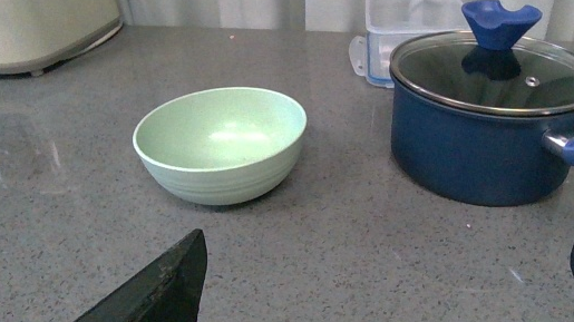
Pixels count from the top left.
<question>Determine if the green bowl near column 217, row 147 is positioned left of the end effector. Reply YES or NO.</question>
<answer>YES</answer>
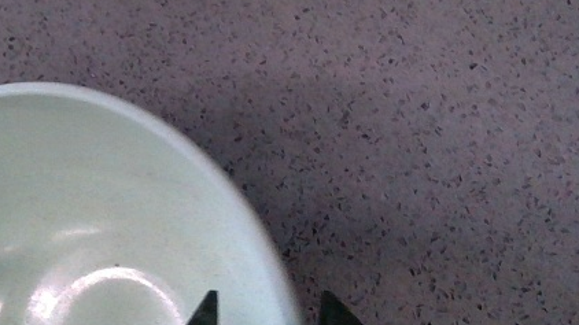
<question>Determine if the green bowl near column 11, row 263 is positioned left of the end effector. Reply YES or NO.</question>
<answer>YES</answer>
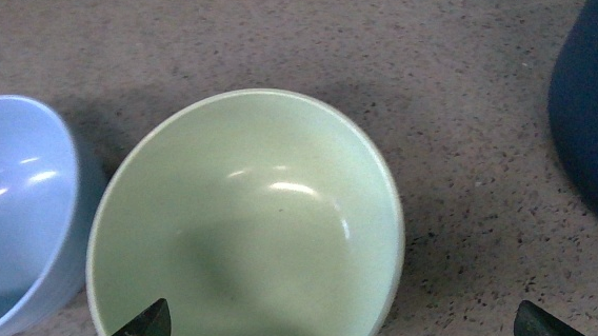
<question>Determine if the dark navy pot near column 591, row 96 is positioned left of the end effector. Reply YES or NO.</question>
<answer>NO</answer>
